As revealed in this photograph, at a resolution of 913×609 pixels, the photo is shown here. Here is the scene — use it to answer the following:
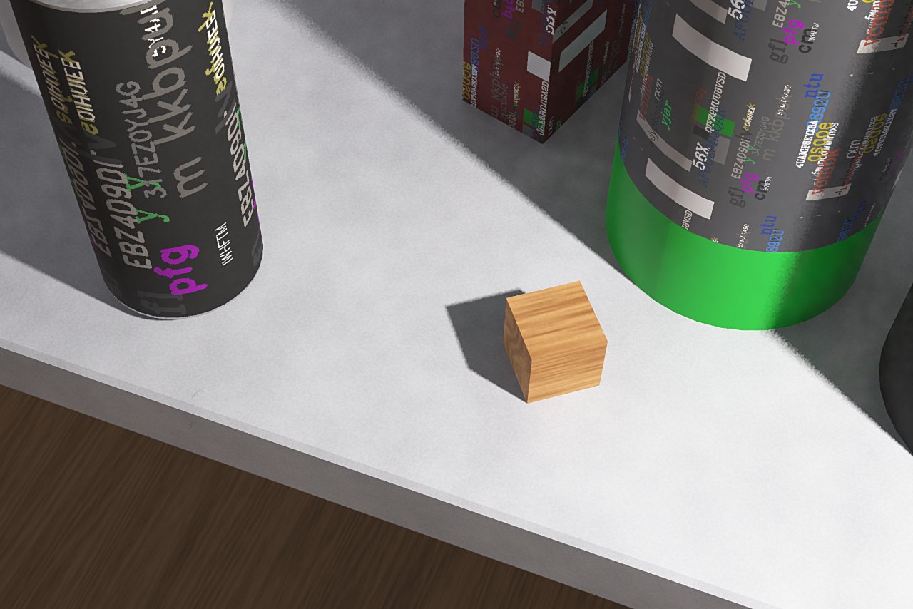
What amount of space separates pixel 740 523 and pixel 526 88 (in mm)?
167

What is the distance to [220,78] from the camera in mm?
349

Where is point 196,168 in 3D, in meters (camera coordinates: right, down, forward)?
(-0.073, -0.038, 0.360)

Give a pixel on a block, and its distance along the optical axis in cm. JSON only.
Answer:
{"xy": [554, 341], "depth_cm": 38.1}

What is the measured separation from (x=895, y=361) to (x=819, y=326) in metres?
0.033

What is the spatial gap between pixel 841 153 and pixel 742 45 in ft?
0.152

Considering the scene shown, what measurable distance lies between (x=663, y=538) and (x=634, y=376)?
0.056 m

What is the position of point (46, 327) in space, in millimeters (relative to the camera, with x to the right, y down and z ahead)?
(-131, 7, 411)

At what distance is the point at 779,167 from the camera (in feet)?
1.158

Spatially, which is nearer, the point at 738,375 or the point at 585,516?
the point at 585,516

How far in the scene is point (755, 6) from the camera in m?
0.315

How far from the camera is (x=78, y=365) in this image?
1.319 feet

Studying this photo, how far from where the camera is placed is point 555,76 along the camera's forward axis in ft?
1.439

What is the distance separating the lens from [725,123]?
1.141 ft

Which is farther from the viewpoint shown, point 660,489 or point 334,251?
point 334,251

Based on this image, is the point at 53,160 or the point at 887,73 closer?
the point at 887,73

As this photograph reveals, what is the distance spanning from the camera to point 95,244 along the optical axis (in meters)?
0.393

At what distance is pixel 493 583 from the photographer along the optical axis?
3.438ft
